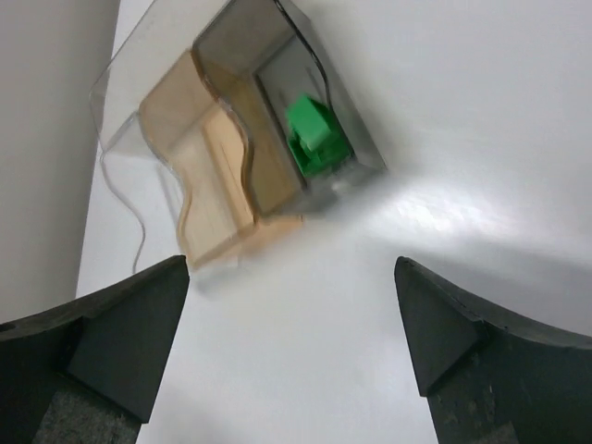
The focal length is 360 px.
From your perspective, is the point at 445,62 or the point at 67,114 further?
the point at 67,114

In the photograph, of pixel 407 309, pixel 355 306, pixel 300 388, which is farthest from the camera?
pixel 300 388

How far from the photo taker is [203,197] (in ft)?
1.10

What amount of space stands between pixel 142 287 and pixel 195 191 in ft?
0.77

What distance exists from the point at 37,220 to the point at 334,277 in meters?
0.46

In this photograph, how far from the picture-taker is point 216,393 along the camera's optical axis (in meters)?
0.36

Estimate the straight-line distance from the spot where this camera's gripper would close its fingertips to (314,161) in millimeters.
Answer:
134

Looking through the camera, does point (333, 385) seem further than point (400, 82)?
Yes

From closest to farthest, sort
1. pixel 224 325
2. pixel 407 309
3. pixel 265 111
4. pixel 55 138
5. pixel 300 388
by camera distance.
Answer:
pixel 407 309 < pixel 300 388 < pixel 265 111 < pixel 224 325 < pixel 55 138

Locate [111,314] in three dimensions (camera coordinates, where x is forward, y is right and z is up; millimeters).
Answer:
(92, -49, -24)

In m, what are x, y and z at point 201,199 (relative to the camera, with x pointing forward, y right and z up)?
(0.334, -0.095, 0.018)

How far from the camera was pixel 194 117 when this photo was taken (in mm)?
365

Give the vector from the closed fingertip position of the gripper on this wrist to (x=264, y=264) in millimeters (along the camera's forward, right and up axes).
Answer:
(182, -31, -22)

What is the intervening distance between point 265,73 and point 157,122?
11.0cm

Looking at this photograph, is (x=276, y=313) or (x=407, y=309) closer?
(x=407, y=309)

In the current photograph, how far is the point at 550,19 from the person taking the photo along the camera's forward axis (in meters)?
0.21

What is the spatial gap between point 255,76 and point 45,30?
0.34 metres

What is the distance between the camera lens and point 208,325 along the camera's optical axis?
371 millimetres

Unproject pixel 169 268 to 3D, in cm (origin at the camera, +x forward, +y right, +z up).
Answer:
(13.0, -4.8, -1.8)

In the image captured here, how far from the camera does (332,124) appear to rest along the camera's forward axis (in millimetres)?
241

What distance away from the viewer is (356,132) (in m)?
0.28

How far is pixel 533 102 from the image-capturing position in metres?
0.22

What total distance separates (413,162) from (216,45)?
183mm

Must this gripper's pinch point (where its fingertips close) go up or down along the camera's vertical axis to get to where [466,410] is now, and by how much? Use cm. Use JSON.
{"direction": "down", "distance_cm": 2.6}

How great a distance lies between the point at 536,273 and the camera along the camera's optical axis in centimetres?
21.6

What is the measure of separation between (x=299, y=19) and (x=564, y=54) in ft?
0.65

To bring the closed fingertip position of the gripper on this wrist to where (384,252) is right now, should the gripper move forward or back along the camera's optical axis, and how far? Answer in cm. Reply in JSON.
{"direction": "forward", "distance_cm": 12.0}
